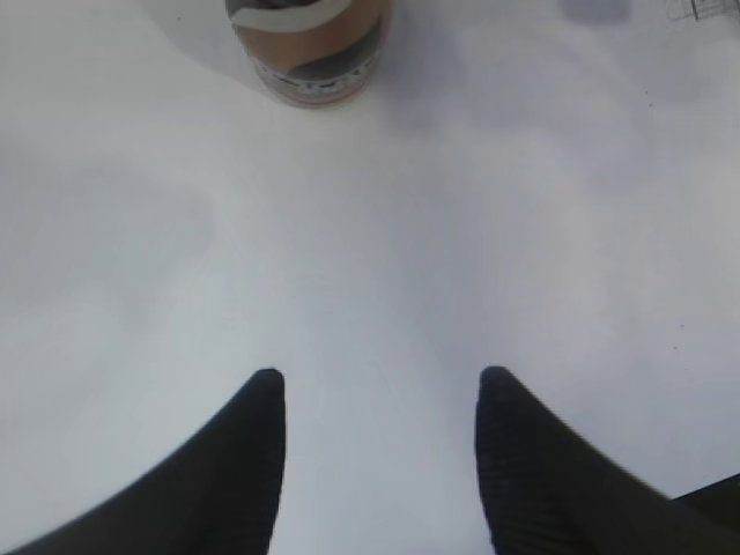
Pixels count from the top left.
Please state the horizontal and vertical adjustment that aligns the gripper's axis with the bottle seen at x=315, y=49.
0.8 inches to the left, then 2.7 inches up

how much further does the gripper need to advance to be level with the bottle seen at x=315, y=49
3.8 inches

